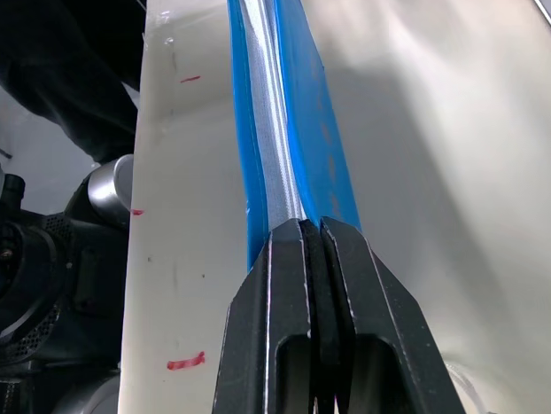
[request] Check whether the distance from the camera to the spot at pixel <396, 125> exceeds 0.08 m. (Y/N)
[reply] Y
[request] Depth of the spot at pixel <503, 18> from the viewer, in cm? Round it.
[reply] Close to 20 cm.
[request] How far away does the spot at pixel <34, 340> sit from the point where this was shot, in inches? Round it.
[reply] Roughly 10 in.
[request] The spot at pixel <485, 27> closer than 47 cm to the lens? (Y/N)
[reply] Y
